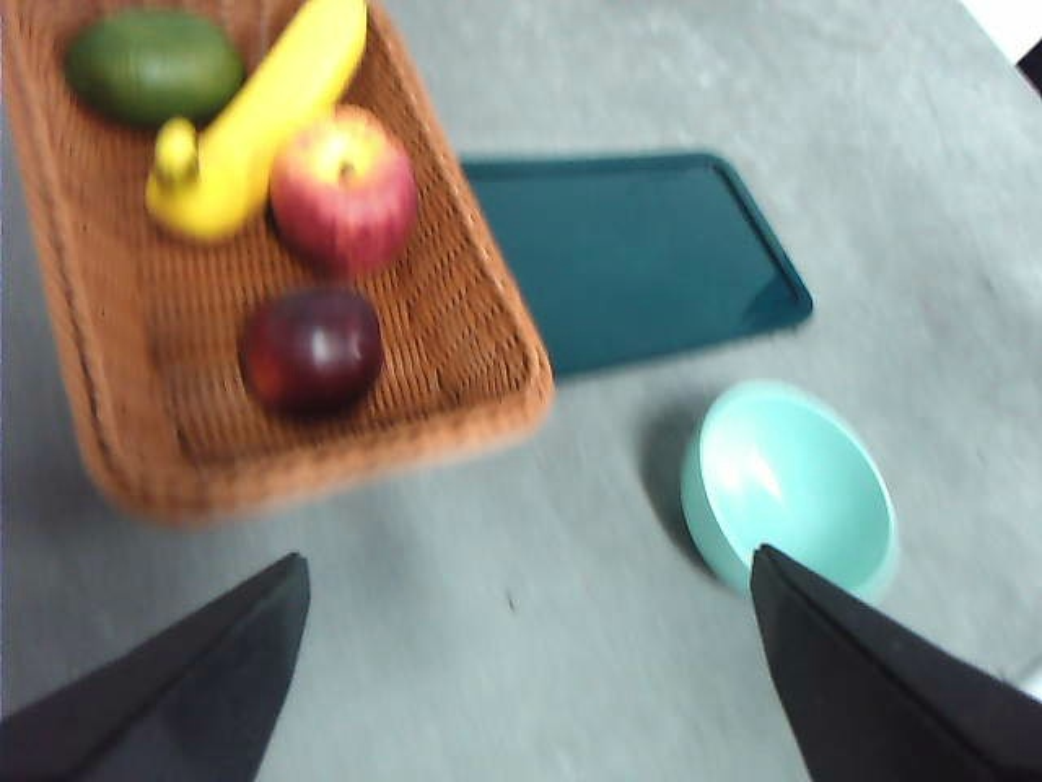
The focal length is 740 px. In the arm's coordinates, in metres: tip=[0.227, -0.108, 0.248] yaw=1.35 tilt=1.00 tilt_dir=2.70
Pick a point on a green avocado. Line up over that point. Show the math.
Green avocado: at (155, 67)
Going straight down, the gripper lands at: (354, 767)
Gap right in the image ≈ -0.146 m
Gap up in the image ≈ 0.296 m
Image right, in the arm's axes = (cos(yaw), sin(yaw)) = (cos(1.35), sin(1.35)) = (0.219, 0.976)
Image up, in the arm's axes = (-sin(yaw), cos(yaw)) = (-0.976, 0.219)
Move = gap right · image right + gap up · image up = -0.146 · (0.219, 0.976) + 0.296 · (-0.976, 0.219) = (-0.321, -0.078) m
New position = tip + move = (0.227, -0.108) + (-0.321, -0.078) = (-0.094, -0.186) m
Distance to move = √((-0.321)² + (-0.078)²) = 0.330 m
Lined up to begin with (within 0.02 m)? 0.330 ≥ 0.02, so no
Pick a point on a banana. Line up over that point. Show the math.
Banana: at (262, 123)
Going straight down, the gripper lands at: (354, 767)
Gap right in the image ≈ -0.091 m
Gap up in the image ≈ 0.275 m
Image right, in the arm's axes = (cos(yaw), sin(yaw)) = (cos(1.35), sin(1.35)) = (0.219, 0.976)
Image up, in the arm's axes = (-sin(yaw), cos(yaw)) = (-0.976, 0.219)
Move = gap right · image right + gap up · image up = -0.091 · (0.219, 0.976) + 0.275 · (-0.976, 0.219) = (-0.288, -0.029) m
New position = tip + move = (0.227, -0.108) + (-0.288, -0.029) = (-0.061, -0.137) m
Distance to move = √((-0.288)² + (-0.029)²) = 0.289 m
Lined up to begin with (within 0.02 m)? 0.289 ≥ 0.02, so no
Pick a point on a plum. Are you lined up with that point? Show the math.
Plum: at (311, 349)
Going straight down, the gripper lands at: (354, 767)
Gap right in the image ≈ -0.047 m
Gap up in the image ≈ 0.150 m
Image right, in the arm's axes = (cos(yaw), sin(yaw)) = (cos(1.35), sin(1.35)) = (0.219, 0.976)
Image up, in the arm's axes = (-sin(yaw), cos(yaw)) = (-0.976, 0.219)
Move = gap right · image right + gap up · image up = -0.047 · (0.219, 0.976) + 0.150 · (-0.976, 0.219) = (-0.157, -0.013) m
New position = tip + move = (0.227, -0.108) + (-0.157, -0.013) = (0.070, -0.121) m
Distance to move = √((-0.157)² + (-0.013)²) = 0.158 m
Lined up (within 0.02 m)? 0.158 ≥ 0.02, so no
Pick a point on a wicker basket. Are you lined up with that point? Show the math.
Wicker basket: at (114, 375)
Going straight down, the gripper lands at: (354, 767)
Gap right in the image ≈ -0.117 m
Gap up in the image ≈ 0.122 m
Image right, in the arm's axes = (cos(yaw), sin(yaw)) = (cos(1.35), sin(1.35)) = (0.219, 0.976)
Image up, in the arm's axes = (-sin(yaw), cos(yaw)) = (-0.976, 0.219)
Move = gap right · image right + gap up · image up = -0.117 · (0.219, 0.976) + 0.122 · (-0.976, 0.219) = (-0.145, -0.087) m
New position = tip + move = (0.227, -0.108) + (-0.145, -0.087) = (0.082, -0.195) m
Distance to move = √((-0.145)² + (-0.087)²) = 0.169 m
Lined up (within 0.02 m)? 0.169 ≥ 0.02, so no
